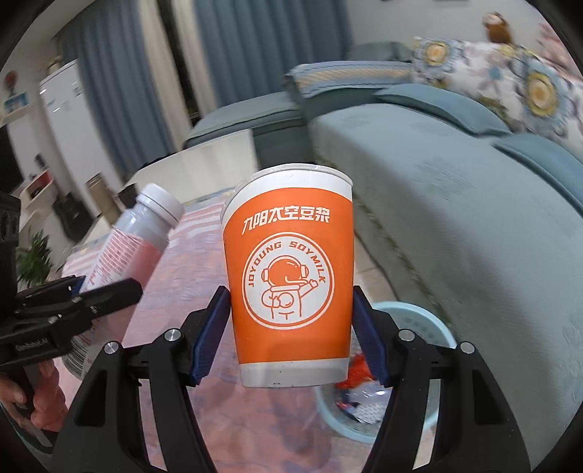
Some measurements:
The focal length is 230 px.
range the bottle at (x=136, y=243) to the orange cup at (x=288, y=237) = 104 millimetres
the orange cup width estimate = 63 millimetres
